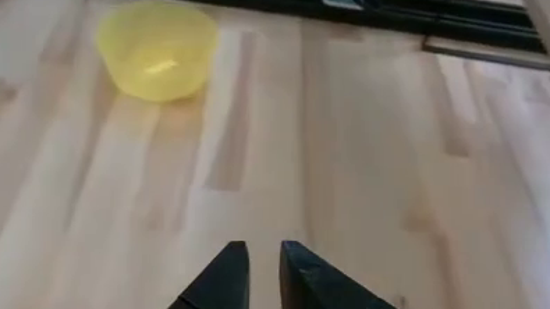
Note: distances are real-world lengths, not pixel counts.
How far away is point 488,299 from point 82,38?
45.8 centimetres

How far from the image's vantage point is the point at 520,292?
37.0cm

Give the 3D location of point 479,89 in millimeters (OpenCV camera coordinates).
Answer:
(229, -72, 545)

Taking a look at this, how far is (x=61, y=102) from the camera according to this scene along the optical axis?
414 mm

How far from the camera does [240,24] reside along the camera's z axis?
21.63 inches

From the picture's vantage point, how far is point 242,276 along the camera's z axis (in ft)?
0.277

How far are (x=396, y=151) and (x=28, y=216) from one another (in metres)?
0.332

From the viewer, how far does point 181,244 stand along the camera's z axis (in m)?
0.340

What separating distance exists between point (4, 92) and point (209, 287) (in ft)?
1.380

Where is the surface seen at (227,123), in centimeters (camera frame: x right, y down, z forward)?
(-4.7, -2.9, 43.6)

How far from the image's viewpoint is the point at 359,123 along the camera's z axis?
470 millimetres

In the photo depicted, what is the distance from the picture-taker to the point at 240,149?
0.416m

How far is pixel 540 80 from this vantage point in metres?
0.580

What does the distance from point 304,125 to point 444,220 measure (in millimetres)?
153

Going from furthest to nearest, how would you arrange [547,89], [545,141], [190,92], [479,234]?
[547,89] → [545,141] → [190,92] → [479,234]

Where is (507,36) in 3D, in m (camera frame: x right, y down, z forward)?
(0.284, -0.144, 0.602)

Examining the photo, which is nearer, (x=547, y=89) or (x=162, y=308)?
(x=162, y=308)

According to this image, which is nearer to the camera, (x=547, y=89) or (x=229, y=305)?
(x=229, y=305)

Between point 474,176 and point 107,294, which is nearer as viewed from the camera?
point 107,294

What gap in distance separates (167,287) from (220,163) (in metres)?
0.126

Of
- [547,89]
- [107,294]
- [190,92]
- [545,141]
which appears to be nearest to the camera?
[107,294]

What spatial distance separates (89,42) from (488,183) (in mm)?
426

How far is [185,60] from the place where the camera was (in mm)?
449
